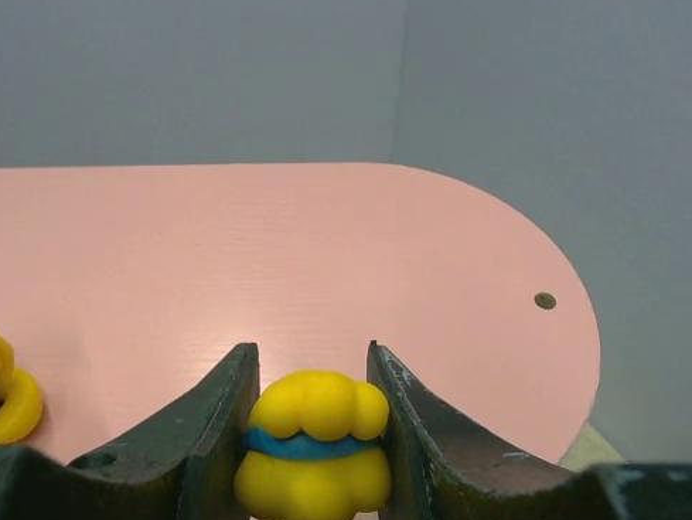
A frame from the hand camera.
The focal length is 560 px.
Say the depth of the shelf at pixel (282, 248).
0.238 meters
So is the yellow figurine at pixel (312, 455) further from the camera than 0.14 meters, would you say? Answer yes or no.
no
What's the as-the-crow-flies distance from the yellow figurine at pixel (312, 455) to pixel (377, 268)?
0.137 meters
Camera-to-pixel (549, 430) range?
0.177 meters
Would you say pixel (633, 445) is behind pixel (119, 230), depth-wise, from the camera's view? Answer yes or no.
yes
Which object has the greater depth, pixel (377, 268) or pixel (623, 33)?
pixel (623, 33)
For this image, determine the depth of pixel (677, 325).
0.457 meters
From the camera's point of view, is pixel (480, 452) more than 0.05 meters away? Answer yes or no.
yes
